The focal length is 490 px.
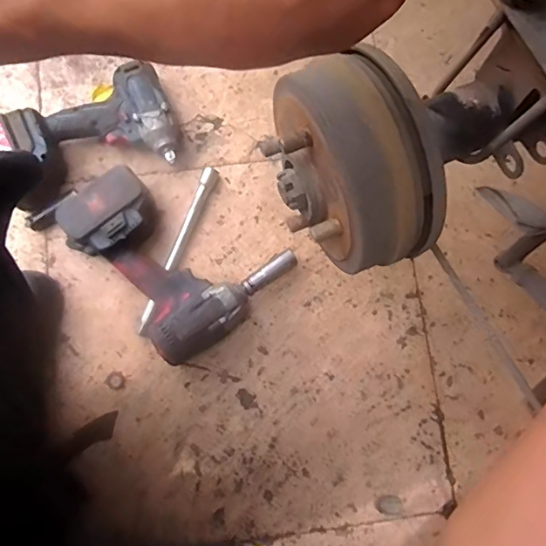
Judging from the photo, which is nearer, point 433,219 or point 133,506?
point 433,219

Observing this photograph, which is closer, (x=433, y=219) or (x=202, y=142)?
(x=433, y=219)

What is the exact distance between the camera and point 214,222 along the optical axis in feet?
2.26

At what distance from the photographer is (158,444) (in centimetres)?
63.2

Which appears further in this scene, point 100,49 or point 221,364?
point 221,364

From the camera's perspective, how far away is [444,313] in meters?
0.67

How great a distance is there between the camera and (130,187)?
61.6cm

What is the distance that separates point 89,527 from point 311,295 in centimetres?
39.9

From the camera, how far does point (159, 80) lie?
0.69m

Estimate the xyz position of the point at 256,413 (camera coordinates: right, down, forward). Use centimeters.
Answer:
(-2.1, 18.4, 64.3)

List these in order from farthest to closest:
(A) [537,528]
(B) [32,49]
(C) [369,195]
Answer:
(C) [369,195] → (A) [537,528] → (B) [32,49]

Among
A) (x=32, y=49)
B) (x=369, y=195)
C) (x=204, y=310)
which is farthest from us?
(x=204, y=310)

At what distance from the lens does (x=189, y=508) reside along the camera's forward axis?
61.9 cm

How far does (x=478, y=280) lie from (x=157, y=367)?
449mm

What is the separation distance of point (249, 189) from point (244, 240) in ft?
0.24

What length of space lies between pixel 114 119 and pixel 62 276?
22.3cm

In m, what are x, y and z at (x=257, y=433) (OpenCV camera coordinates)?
(-0.020, 0.207, 0.639)

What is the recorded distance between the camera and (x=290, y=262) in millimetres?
644

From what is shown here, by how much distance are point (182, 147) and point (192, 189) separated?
0.07m

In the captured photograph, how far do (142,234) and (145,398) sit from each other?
0.723ft

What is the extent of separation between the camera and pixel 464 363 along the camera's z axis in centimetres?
65.5

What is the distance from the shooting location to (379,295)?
0.67 meters

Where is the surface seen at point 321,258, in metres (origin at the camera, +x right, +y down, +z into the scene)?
(0.067, -0.020, 0.680)
